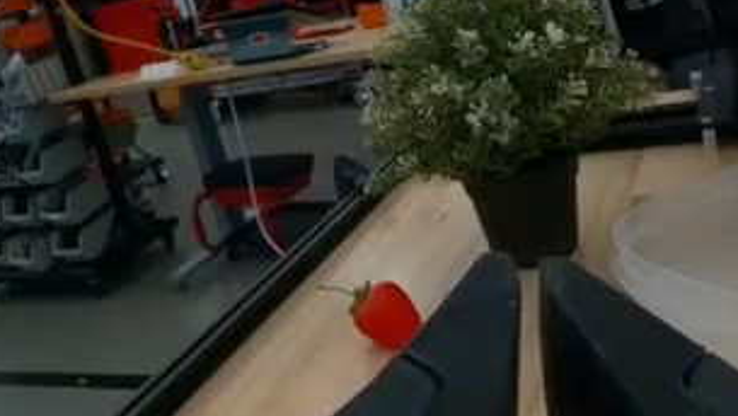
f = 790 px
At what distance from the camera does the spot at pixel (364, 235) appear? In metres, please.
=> 0.704 m.
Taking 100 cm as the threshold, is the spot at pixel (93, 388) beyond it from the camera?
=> Yes.
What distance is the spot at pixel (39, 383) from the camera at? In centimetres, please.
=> 258.8 cm.
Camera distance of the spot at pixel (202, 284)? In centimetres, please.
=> 301.2 cm.
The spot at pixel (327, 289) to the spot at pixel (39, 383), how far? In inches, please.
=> 88.7 in.
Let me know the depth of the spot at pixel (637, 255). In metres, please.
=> 0.431 m.
